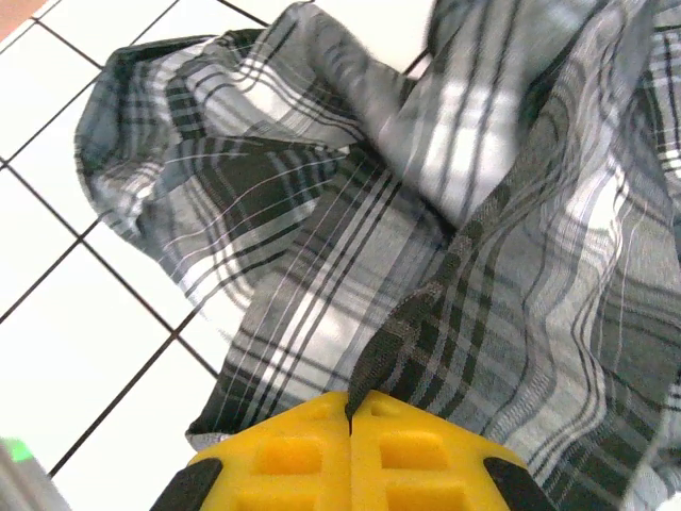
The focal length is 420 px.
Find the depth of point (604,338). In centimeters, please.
16.2cm.

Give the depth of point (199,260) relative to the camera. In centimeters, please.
19.3cm.

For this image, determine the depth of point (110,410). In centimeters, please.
23.1cm.

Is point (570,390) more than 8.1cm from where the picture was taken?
Yes.

